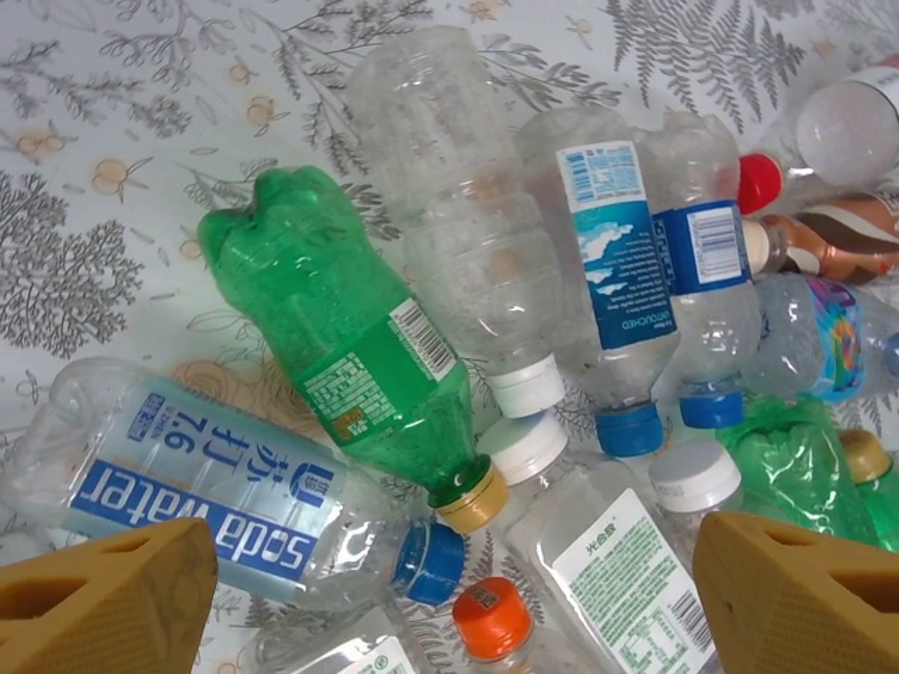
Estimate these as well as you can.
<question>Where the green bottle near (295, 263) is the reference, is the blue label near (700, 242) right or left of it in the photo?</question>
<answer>right</answer>
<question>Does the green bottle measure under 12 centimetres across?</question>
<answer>yes</answer>
